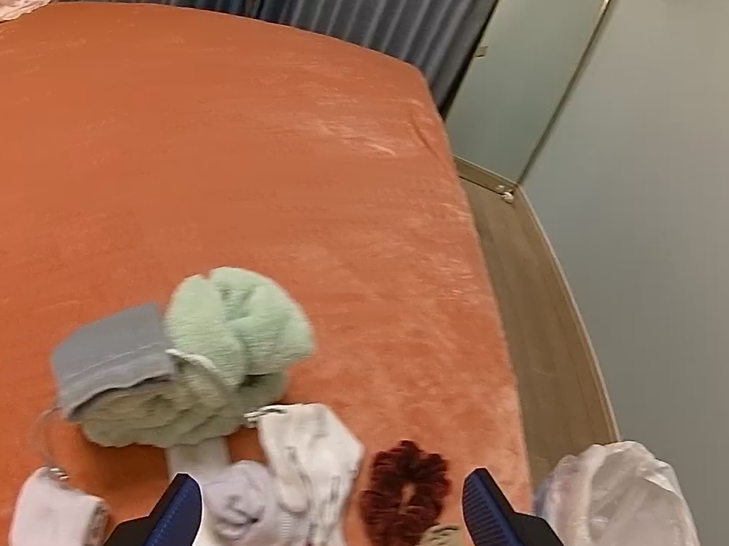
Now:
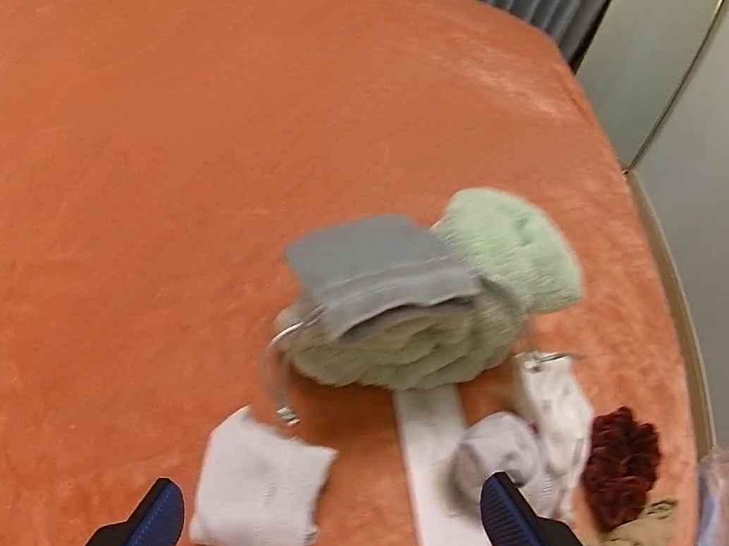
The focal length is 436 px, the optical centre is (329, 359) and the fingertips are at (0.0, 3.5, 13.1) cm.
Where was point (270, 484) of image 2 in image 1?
[53, 524]
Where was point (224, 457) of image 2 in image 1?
[26, 505]
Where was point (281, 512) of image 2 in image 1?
[61, 544]
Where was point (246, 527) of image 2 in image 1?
out of view
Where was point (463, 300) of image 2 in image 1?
[158, 379]
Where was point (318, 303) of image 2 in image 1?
[59, 392]
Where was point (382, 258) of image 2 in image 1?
[106, 351]
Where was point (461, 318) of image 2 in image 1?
[175, 390]
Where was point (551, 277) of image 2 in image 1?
[271, 341]
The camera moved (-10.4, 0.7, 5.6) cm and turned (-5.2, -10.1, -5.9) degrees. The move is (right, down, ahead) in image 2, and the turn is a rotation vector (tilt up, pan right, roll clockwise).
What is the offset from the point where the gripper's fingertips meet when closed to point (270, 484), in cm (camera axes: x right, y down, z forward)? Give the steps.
Match in image 1: (53, 524)
Lens distortion: too large to triangulate
Estimated depth ≈ 18.0 cm
Right of the camera ≈ -2.5 cm
Down from the camera ≈ 5.4 cm
From the fingertips = (right, down, depth) − fingertips = (-2.5, 5.4, 18.0) − (0.0, 3.5, 13.1) = (-2.5, 1.9, 4.9) cm
Between the fingers? no
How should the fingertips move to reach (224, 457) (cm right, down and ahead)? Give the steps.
Match in image 1: (26, 505)
Lens distortion: too large to triangulate
Estimated depth ≈ 18.4 cm
Right of the camera ≈ -4.6 cm
Down from the camera ≈ 4.3 cm
From the fingertips = (right, down, depth) − fingertips = (-4.6, 4.3, 18.4) − (0.0, 3.5, 13.1) = (-4.6, 0.8, 5.3) cm
Between the fingers? no
